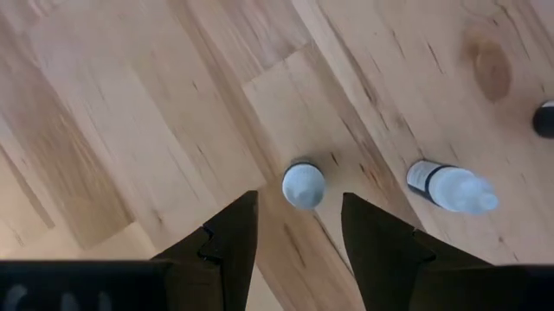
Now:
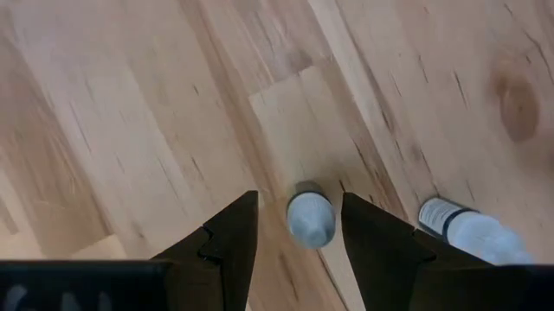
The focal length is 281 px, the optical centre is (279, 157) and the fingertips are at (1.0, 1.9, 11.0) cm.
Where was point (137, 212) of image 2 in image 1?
[155, 199]
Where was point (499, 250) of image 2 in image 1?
[468, 195]
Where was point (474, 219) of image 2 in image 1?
[451, 173]
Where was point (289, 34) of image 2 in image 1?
[272, 25]
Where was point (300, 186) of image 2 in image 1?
[295, 160]
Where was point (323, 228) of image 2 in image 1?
[314, 191]
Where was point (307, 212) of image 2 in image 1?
[300, 179]
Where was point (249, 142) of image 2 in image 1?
[247, 127]
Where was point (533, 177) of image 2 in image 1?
[510, 132]
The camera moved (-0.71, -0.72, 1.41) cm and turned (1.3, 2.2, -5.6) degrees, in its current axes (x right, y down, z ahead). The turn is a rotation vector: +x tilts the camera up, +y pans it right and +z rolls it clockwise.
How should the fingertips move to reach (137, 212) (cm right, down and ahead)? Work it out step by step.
Match in image 1: (155, 199)
Lens distortion: small
With the camera's turn undone = (155, 199) rotated by (-1.3, -2.2, 5.6) degrees = (138, 193)
Disparity in y = 193 − 212 = -19 px
Pixels from centre = 193 − 157 = 36 px
Depth = (focal length × move down − pixels from centre × move ahead) / disparity = (281 × (-0.72) − 36 × 1.41) / (-19) = (-202.32 − 50.76) / (-19) = -253.08 / (-19) = 13.3 cm
Right of the camera = (x − centre x) × depth / focal length = (137 − 279) × 13.3 / 281 = -6.7 cm
Down from the camera = (y − centre y) × depth / focal length = (212 − 157) × 13.3 / 281 = 2.6 cm
Offset = (right, down, depth) − fingertips = (-6.7, 2.6, 13.3) − (1.0, 1.9, 11.0) = (-7.7, 0.7, 2.3) cm
Between the fingers? no
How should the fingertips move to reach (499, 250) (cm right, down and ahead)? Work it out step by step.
Match in image 1: (468, 195)
Lens distortion: small
With the camera's turn undone = (468, 195) rotated by (-1.3, -2.2, 5.6) degrees = (449, 218)
Disparity in x = 449 − 499 = -50 px
Pixels from centre = 449 − 279 = 170 px
Depth = (focal length × move right − pixels from centre × move ahead) / disparity = (281 × (-0.71) − 170 × 1.41) / (-50) = (-199.51 − 239.7) / (-50) = -439.21 / (-50) = 8.8 cm
Right of the camera = (x − centre x) × depth / focal length = (499 − 279) × 8.8 / 281 = 6.9 cm
Down from the camera = (y − centre y) × depth / focal length = (250 − 157) × 8.8 / 281 = 2.9 cm
Offset = (right, down, depth) − fingertips = (6.9, 2.9, 8.8) − (1.0, 1.9, 11.0) = (5.9, 1.0, -2.2) cm
Between the fingers? no
